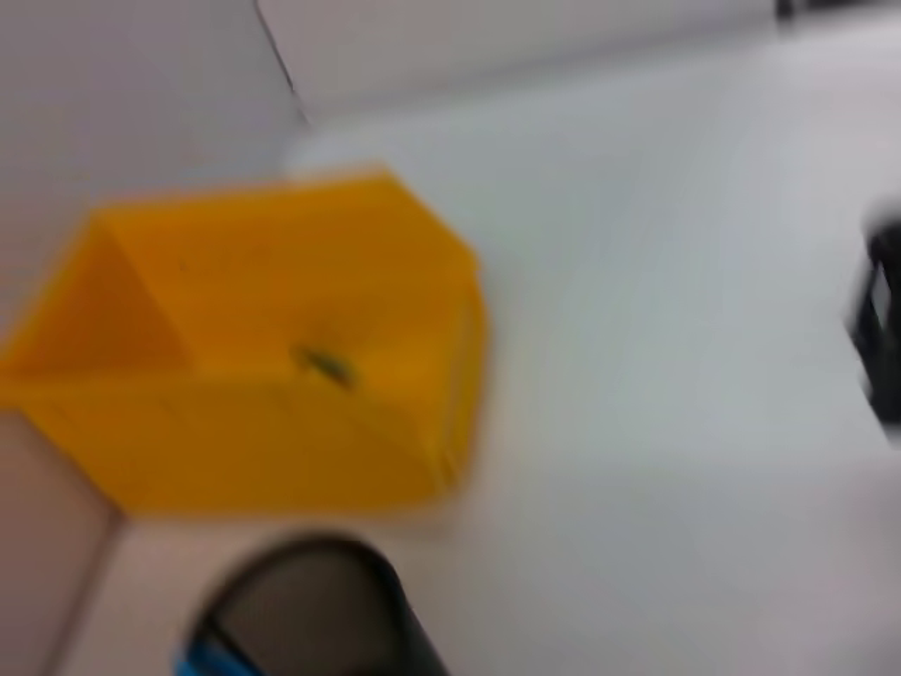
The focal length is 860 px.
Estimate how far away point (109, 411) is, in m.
0.422
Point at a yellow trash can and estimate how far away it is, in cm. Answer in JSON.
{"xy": [268, 351], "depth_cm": 53.8}
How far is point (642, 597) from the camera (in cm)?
36.8
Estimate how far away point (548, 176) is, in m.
0.587
